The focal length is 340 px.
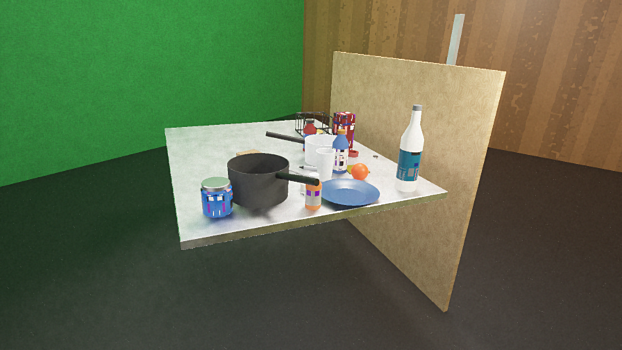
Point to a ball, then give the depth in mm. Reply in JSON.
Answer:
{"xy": [359, 171], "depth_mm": 1242}

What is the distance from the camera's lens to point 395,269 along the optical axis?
5.723 feet

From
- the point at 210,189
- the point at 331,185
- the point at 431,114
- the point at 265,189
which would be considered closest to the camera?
the point at 210,189

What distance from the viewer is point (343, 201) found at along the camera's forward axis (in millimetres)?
1103

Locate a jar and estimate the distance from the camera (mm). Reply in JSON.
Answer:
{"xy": [216, 196], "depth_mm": 954}

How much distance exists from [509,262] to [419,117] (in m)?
1.210

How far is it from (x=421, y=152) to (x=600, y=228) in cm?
191.5

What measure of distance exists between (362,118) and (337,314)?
40.87 inches

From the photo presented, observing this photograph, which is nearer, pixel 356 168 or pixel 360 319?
pixel 356 168

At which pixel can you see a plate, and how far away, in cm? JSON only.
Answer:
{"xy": [349, 192], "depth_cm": 117.4}

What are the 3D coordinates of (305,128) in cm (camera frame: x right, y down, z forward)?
(-2.7, -21.1, 154.0)

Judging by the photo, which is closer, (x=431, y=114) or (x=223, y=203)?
(x=223, y=203)

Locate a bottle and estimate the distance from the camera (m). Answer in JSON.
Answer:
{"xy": [410, 153], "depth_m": 1.148}

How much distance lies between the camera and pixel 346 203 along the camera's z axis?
1090 millimetres

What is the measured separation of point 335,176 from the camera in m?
1.315

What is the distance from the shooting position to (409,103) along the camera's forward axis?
1.519m

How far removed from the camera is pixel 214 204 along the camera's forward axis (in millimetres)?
961

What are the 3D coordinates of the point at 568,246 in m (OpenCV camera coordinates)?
(1.536, 0.424, 2.009)

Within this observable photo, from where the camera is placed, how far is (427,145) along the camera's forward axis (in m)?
1.447

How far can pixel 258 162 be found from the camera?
1195 millimetres

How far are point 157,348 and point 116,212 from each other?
1.212 meters
